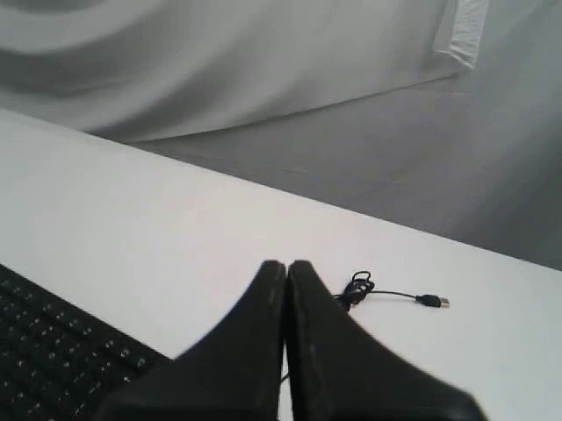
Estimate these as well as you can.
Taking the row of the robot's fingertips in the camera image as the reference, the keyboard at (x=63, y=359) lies below it.
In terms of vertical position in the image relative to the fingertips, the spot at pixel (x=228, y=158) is further up.
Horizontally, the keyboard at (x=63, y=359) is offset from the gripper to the left.
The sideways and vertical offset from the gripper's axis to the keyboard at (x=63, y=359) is 18.7 cm left and 19.4 cm down.
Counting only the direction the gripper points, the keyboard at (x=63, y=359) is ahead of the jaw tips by 20.6 cm.
